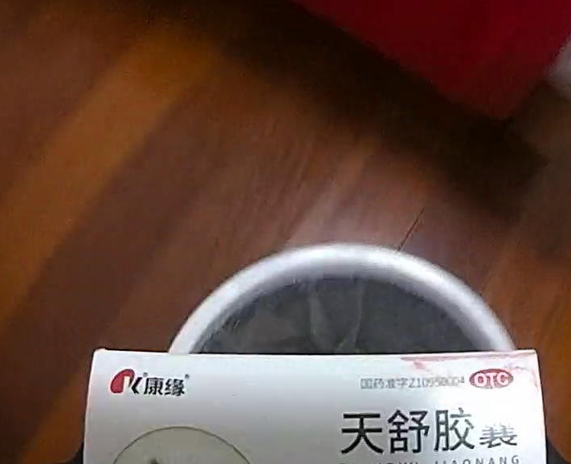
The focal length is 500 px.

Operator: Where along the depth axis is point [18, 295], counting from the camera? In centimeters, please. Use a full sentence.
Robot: The camera sees point [18, 295] at a depth of 57.5 centimeters.
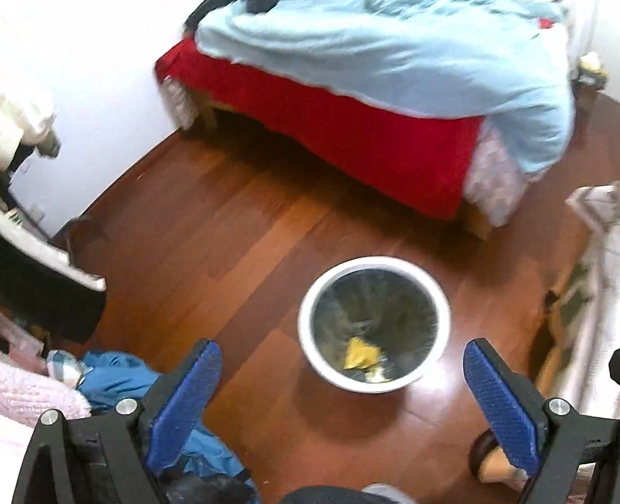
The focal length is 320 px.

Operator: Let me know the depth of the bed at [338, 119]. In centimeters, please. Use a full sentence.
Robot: From where the picture was taken, the bed at [338, 119] is about 82.3 centimeters away.
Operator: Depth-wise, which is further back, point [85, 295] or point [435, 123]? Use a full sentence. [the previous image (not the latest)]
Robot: Measured from the camera, the farther of point [85, 295] and point [435, 123] is point [435, 123].
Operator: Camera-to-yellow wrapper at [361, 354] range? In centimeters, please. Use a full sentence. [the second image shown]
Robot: The yellow wrapper at [361, 354] sits 67.6 centimeters from the camera.
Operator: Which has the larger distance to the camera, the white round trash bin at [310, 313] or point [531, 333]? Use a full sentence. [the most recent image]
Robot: Of the white round trash bin at [310, 313] and point [531, 333], the more distant from the viewpoint is point [531, 333].
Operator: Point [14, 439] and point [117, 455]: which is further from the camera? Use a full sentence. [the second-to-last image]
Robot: Checking point [14, 439] against point [117, 455], the farther from the camera turns out to be point [14, 439].
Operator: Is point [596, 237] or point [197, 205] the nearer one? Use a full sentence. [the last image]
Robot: When point [596, 237] and point [197, 205] are compared by distance to the camera, the closer is point [596, 237].
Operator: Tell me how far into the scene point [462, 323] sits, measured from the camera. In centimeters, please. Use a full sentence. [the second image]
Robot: The range from the camera to point [462, 323] is 72.5 centimeters.
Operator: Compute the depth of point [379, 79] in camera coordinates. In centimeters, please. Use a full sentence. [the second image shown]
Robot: Relative to the camera, point [379, 79] sits at a depth of 62.1 centimeters.
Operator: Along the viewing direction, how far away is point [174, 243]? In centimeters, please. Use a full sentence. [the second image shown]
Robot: Measured from the camera, point [174, 243] is 106.6 centimeters away.
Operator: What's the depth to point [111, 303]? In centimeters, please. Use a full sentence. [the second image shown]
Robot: Measured from the camera, point [111, 303] is 96.1 centimeters away.
